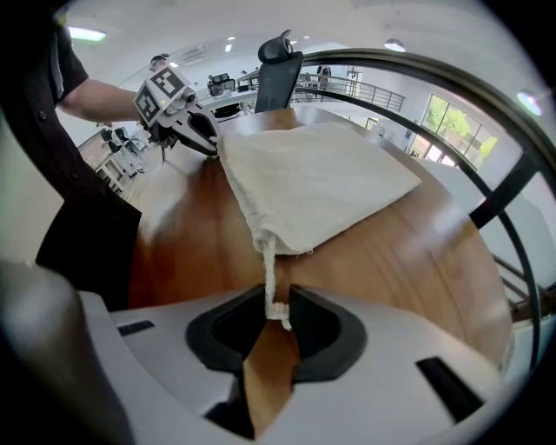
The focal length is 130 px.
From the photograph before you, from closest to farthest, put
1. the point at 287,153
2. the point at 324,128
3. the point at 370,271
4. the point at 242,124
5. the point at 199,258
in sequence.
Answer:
the point at 370,271, the point at 199,258, the point at 287,153, the point at 324,128, the point at 242,124

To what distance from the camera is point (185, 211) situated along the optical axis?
173mm

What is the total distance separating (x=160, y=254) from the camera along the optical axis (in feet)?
0.442

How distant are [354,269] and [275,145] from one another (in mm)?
230

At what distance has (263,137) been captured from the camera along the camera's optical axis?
0.775 ft

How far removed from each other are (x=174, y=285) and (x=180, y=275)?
1.3 centimetres

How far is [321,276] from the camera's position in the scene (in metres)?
0.110

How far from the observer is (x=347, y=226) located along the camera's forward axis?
5.20 inches

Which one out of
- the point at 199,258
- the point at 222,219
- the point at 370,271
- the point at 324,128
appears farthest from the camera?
the point at 324,128

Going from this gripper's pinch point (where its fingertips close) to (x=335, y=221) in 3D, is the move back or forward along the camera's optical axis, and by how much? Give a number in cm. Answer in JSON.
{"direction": "forward", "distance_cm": 2.9}

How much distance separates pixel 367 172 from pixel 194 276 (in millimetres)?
275

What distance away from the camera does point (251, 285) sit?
112 mm

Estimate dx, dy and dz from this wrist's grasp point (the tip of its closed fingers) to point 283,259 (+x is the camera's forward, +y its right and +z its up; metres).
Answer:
(0.016, 0.014, 0.015)

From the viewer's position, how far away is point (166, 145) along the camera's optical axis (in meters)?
0.216

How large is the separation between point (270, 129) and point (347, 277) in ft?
1.205

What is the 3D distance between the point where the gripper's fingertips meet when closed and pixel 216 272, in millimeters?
55

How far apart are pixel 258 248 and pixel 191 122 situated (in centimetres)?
28.6

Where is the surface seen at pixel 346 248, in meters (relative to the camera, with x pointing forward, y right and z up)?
(0.121, 0.071, -0.029)

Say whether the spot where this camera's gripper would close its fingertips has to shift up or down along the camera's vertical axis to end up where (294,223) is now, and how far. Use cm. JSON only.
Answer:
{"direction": "up", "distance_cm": 4.8}

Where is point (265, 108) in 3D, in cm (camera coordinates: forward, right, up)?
(73.1, -7.4, 75.5)

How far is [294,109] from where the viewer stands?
45.6 cm

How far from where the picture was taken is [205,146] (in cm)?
21.7

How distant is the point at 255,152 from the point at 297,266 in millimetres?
180

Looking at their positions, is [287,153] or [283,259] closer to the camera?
[283,259]

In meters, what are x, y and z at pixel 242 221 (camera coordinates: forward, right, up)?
(0.154, -0.040, -0.002)

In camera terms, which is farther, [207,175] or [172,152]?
[172,152]

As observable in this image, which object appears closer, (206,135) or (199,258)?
(199,258)
